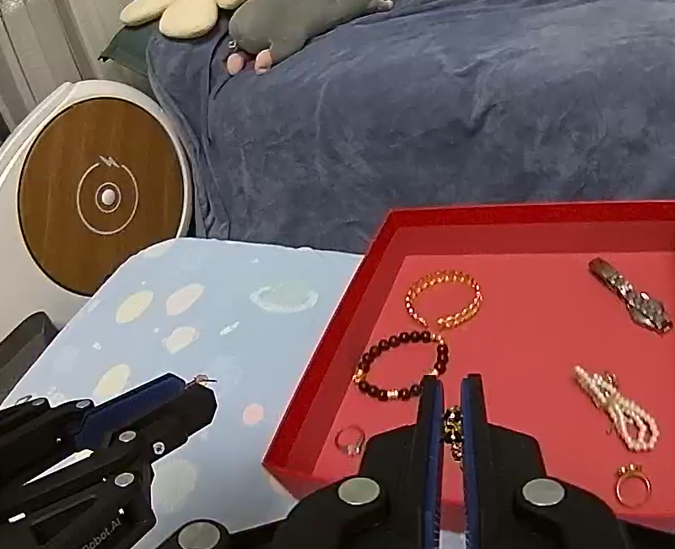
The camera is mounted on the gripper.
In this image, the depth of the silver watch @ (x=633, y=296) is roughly 31.9 cm.
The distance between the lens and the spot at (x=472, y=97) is 79.9 cm.
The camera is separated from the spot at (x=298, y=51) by 111.2 cm.
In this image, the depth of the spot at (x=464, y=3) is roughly 103.4 cm.
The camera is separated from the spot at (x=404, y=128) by 89.8 cm.
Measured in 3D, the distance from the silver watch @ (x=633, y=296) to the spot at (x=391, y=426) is 19.1 cm.
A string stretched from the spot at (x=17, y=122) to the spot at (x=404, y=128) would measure 110.6 cm.
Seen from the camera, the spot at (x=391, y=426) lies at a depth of 32.9 cm.
